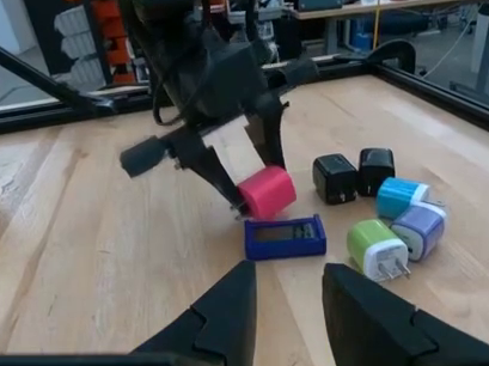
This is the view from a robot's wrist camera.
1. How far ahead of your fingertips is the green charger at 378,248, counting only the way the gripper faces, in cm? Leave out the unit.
14
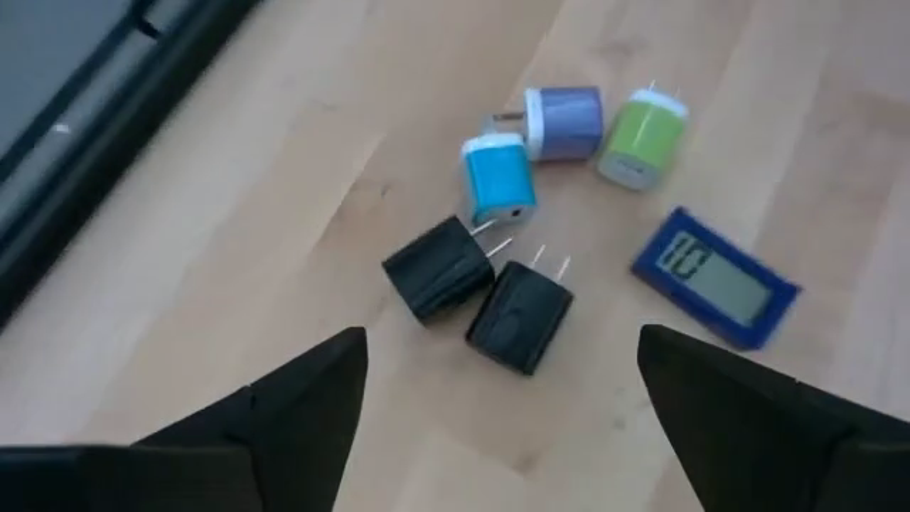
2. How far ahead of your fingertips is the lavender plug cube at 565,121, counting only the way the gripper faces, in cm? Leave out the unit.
12
